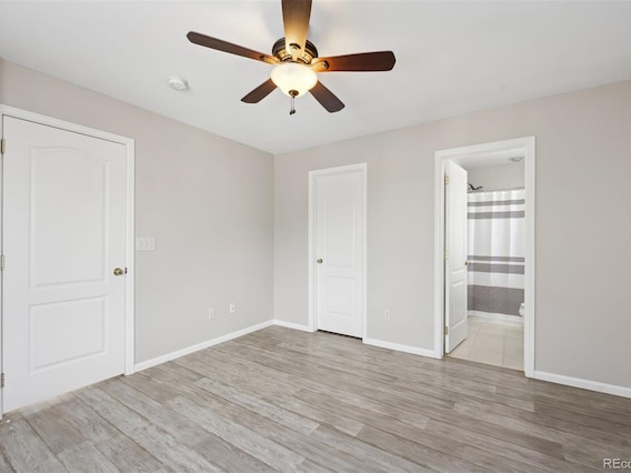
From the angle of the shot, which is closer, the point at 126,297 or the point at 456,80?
the point at 456,80

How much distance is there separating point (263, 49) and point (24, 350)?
278 centimetres

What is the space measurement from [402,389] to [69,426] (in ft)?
8.07

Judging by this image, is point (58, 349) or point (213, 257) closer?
point (58, 349)

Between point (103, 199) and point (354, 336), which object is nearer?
point (103, 199)

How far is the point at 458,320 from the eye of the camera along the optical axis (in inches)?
137

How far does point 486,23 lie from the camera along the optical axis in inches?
68.6

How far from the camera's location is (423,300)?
3.23 metres

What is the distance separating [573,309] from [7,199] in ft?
14.8

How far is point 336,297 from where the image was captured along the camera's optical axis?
13.1ft

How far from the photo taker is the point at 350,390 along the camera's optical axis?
2.52 metres

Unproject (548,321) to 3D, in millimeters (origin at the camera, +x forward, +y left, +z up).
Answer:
(2619, -2073, -757)

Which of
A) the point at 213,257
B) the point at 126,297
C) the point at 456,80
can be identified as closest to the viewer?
the point at 456,80

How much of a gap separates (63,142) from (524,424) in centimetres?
403

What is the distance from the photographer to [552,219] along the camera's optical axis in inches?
102

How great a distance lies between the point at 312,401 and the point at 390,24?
2664mm

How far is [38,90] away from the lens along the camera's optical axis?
232 centimetres

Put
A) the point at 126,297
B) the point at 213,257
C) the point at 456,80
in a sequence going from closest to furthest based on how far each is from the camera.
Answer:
the point at 456,80 → the point at 126,297 → the point at 213,257

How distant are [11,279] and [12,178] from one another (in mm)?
726

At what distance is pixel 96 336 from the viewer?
103 inches

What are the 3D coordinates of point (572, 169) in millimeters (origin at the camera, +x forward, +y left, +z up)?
(2523, -2209, 576)

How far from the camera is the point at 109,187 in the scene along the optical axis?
2.69 m

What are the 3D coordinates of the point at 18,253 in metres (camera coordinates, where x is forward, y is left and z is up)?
(2.21, 2.16, -0.13)
